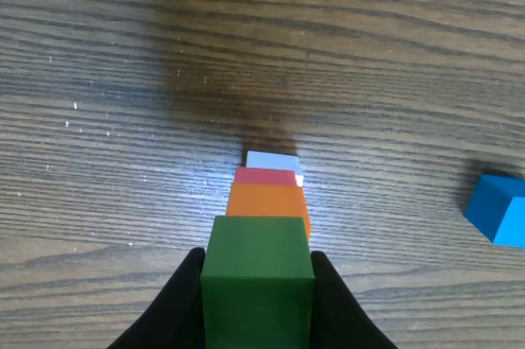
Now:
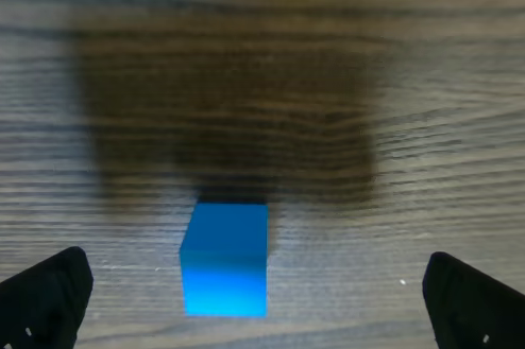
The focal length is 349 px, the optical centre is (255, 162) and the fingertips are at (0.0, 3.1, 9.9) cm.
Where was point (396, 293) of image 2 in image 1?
out of view
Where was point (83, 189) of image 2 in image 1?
[409, 156]
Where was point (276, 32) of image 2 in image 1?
out of view
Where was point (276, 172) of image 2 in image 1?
out of view
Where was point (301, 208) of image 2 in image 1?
out of view
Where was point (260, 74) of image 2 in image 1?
out of view
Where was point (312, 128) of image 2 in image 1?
out of view
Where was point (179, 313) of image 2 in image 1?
[427, 258]
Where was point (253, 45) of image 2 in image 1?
out of view
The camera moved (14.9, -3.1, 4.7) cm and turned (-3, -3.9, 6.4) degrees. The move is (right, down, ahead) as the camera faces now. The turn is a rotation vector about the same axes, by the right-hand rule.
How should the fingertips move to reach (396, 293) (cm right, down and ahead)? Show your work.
In image 1: out of view, so can't triangulate
Estimated depth ≈ 13.8 cm
Right of the camera = (x - centre x) * depth / focal length = (396 - 255) * 13.8 / 349 = 5.6 cm
Down from the camera = (y - centre y) * depth / focal length = (293 - 162) * 13.8 / 349 = 5.2 cm
From the fingertips = (right, down, depth) - fingertips = (5.6, 5.2, 13.8) - (0.0, 3.1, 9.9) = (5.6, 2.1, 3.9) cm
If I closed now, would that point be between the fingertips? no
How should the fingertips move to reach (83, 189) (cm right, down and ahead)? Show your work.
In image 1: (409, 156)
Lens distortion: small
Corrected for the turn = (409, 156) rotated by (3, 3.9, -6.4) degrees = (436, 118)
Parallax in x = 436 - 83 = 353 px
Pixels from centre = 436 - 255 = 181 px
Depth = (focal length * move right - pixels from centre * move ahead) / parallax = (349 * 14.9 - 181 * 4.7) / 353 = (5200.1 - 850.7) / 353 = 4349.4 / 353 = 12.3 cm
Right of the camera = (x - centre x) * depth / focal length = (83 - 255) * 12.3 / 349 = -6.1 cm
Down from the camera = (y - centre y) * depth / focal length = (189 - 162) * 12.3 / 349 = 1.0 cm
From the fingertips = (right, down, depth) - fingertips = (-6.1, 1.0, 12.3) - (0.0, 3.1, 9.9) = (-6.1, -2.1, 2.4) cm
If I closed now, would that point be between the fingertips? no
